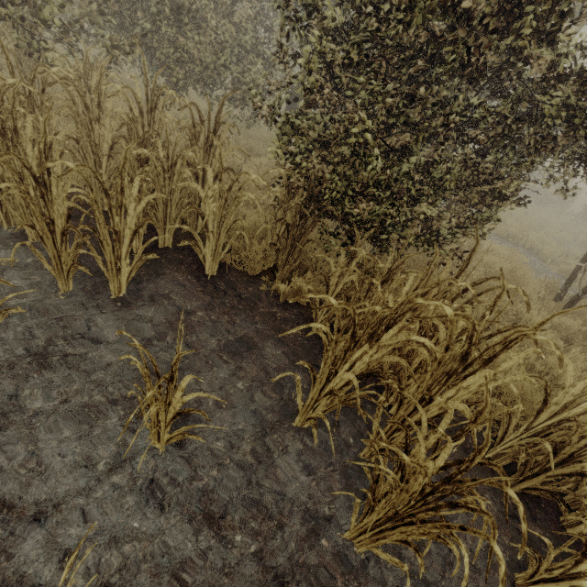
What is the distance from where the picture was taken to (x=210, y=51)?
6.54 m

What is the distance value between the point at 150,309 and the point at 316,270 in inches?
94.2

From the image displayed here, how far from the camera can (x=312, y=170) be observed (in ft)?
11.8

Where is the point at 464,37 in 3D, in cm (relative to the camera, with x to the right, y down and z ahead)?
(150, -225, 257)

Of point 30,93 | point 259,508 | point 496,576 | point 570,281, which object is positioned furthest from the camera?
point 570,281

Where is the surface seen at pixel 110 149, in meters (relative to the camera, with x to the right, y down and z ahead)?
(-2.46, -1.93, 3.94)

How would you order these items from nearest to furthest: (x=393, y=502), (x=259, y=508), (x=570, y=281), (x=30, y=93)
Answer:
(x=393, y=502) < (x=259, y=508) < (x=30, y=93) < (x=570, y=281)

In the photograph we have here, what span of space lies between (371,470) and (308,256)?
2.81m

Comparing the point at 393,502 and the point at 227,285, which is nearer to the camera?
the point at 393,502

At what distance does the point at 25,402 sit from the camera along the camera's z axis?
7.41ft

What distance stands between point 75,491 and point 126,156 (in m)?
2.51

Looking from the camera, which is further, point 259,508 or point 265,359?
point 265,359

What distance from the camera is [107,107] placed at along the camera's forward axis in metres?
3.63

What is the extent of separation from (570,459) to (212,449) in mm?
3100

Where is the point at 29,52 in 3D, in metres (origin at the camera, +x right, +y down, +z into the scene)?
(-4.43, -4.05, 4.93)

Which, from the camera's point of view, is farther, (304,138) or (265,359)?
(304,138)

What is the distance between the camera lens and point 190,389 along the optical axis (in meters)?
2.75

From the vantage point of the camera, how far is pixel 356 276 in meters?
3.05

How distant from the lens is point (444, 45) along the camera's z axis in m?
2.81

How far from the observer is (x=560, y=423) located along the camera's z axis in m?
2.68

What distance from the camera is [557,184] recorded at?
21531mm

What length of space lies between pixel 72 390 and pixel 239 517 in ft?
5.52

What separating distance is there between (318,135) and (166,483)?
406cm
